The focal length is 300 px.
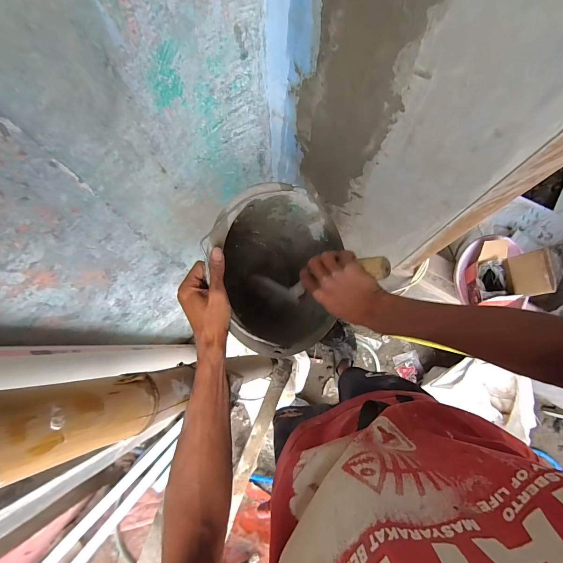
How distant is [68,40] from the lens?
0.293 metres

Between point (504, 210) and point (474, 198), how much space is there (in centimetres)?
83.4

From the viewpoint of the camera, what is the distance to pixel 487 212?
1.783ft

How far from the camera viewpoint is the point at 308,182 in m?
0.793

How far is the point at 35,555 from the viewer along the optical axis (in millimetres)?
899

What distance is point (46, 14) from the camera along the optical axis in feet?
0.882

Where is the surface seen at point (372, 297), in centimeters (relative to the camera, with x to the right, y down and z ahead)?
(11.5, 2.0, 37.9)

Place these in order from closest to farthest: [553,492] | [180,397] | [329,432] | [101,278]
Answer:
[553,492]
[180,397]
[329,432]
[101,278]

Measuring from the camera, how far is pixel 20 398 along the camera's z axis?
19.2 cm

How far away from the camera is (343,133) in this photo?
57.3 centimetres

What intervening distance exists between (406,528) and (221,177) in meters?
0.648

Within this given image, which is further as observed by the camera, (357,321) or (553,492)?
(357,321)

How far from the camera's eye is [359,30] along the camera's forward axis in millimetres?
397

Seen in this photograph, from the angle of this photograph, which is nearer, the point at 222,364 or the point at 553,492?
the point at 553,492

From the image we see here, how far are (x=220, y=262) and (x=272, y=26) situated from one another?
38.6 centimetres

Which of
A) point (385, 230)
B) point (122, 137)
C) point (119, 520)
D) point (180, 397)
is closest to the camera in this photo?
point (180, 397)

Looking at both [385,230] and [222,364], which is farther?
[385,230]

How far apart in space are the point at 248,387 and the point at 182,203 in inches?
35.66

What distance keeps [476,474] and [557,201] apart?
180.8cm

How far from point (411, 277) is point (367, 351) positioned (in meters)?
0.506

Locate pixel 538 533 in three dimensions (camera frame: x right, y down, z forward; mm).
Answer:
(159, 155, 184)

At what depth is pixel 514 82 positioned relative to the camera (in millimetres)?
346

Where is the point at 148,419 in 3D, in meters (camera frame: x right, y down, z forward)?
(-0.134, 0.139, 0.301)
